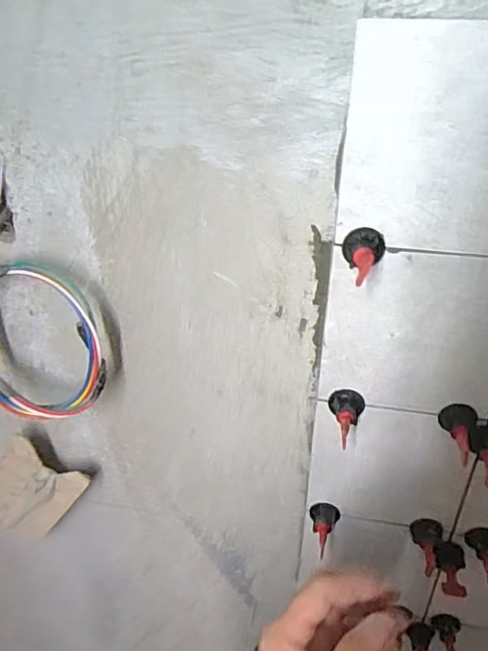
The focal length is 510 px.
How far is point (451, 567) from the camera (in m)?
0.504
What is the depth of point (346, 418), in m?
0.435
